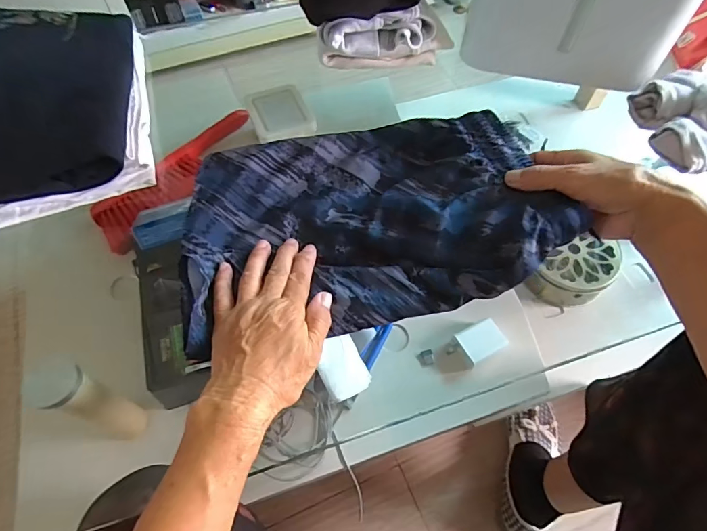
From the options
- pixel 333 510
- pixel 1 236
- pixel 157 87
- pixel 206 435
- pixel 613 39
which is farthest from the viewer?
pixel 157 87

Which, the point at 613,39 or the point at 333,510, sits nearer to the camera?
the point at 613,39

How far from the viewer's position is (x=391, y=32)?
1.846ft

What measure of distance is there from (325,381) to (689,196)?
37.7 centimetres

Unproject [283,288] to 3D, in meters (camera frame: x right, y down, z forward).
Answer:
(-0.063, 0.021, 0.387)

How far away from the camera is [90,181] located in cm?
45.0

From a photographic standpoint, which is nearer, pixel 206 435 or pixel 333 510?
pixel 206 435

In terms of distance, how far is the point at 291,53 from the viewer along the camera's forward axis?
52.49 inches

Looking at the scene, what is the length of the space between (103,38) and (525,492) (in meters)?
0.862

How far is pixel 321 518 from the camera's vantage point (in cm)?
68.8

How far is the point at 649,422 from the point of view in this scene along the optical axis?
0.433m

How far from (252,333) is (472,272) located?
191 millimetres

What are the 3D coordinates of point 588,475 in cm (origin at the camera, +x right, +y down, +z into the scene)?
(28.8, 25.6, 52.8)

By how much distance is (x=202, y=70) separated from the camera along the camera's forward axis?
4.277ft

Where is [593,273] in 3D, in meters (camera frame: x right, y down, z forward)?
(0.358, 0.012, 0.645)

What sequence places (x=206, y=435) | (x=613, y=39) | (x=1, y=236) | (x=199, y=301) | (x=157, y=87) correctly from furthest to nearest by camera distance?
(x=157, y=87)
(x=1, y=236)
(x=613, y=39)
(x=199, y=301)
(x=206, y=435)

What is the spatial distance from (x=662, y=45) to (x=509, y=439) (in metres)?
0.609

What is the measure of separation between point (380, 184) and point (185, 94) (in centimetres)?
103.8

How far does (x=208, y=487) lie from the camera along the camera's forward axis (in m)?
0.279

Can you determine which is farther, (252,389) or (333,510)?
(333,510)

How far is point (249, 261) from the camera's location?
40.7 centimetres

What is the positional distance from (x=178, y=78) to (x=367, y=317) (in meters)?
1.180

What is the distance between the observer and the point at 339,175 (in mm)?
472
